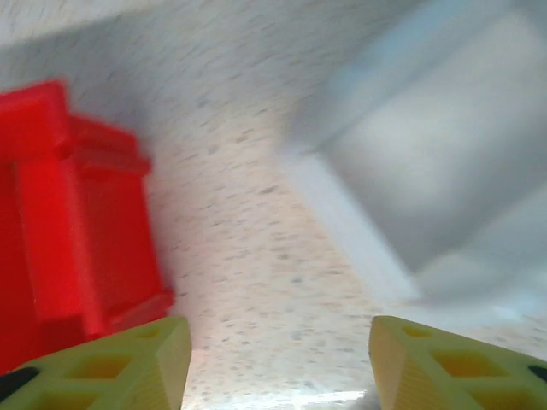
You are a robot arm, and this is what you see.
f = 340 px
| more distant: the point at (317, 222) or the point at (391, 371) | The point at (317, 222). |
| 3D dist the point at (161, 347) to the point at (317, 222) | 15 centimeters. |
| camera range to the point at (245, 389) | 22 centimeters. |
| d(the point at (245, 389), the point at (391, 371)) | 17 centimeters. |
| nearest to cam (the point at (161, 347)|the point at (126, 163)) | The point at (161, 347). |
